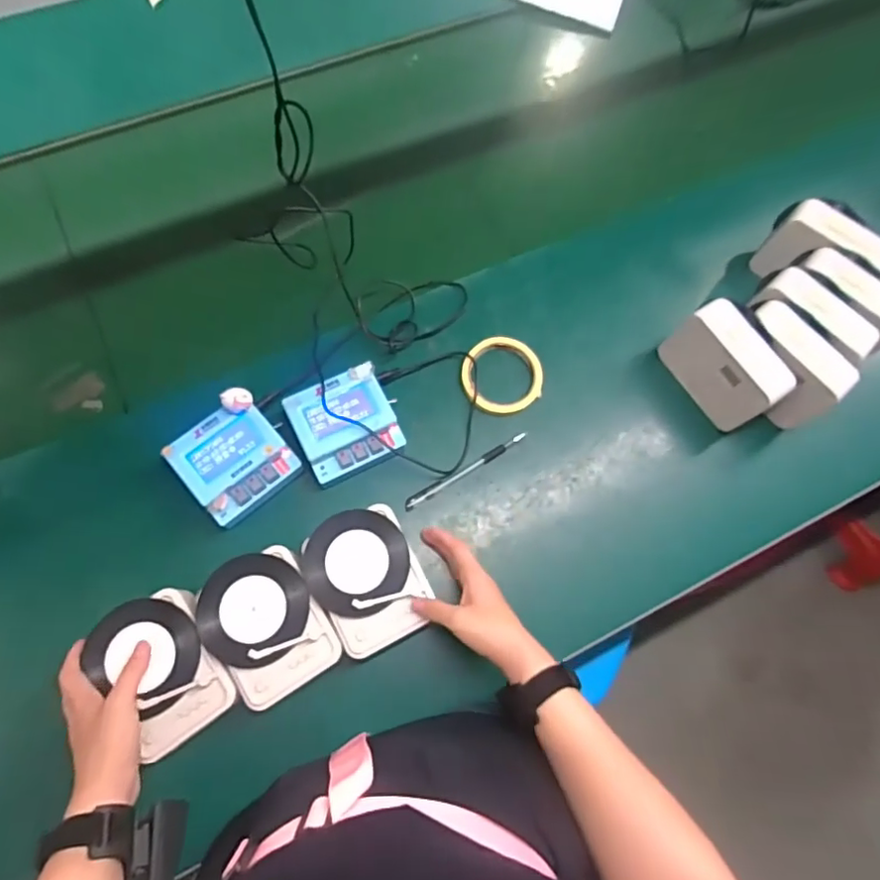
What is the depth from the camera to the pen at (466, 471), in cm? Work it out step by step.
Edge pixels: (405, 506), (526, 433)
True size parallel to the image plane ≈ 15.7 cm
Apparent size = √((526 − 405)² + (506 − 433)²) = 141 px
Focal length ≈ 570 px
Distance = focal length × true size / apparent size = 570 × 15.7 / 141 = 63.5 cm
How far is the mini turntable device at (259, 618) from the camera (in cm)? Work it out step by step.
Edge pixels: (226, 561), (301, 687)
True size parallel to the image plane ≈ 13.8 cm
Apparent size = √((301 − 226)² + (687 − 561)²) = 147 px
Distance = focal length × true size / apparent size = 570 × 13.8 / 147 = 53.5 cm
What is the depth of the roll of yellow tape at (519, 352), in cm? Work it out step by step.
Edge pixels: (459, 375), (544, 375)
True size parallel to the image plane ≈ 9.8 cm
Apparent size = 544 − 459 = 85 px
Distance = focal length × true size / apparent size = 570 × 9.8 / 85 = 65.7 cm
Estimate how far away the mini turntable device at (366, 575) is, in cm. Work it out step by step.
Edge pixels: (333, 516), (398, 641)
True size parallel to the image plane ≈ 13.7 cm
Apparent size = √((398 − 333)² + (641 − 516)²) = 141 px
Distance = focal length × true size / apparent size = 570 × 13.7 / 141 = 55.4 cm
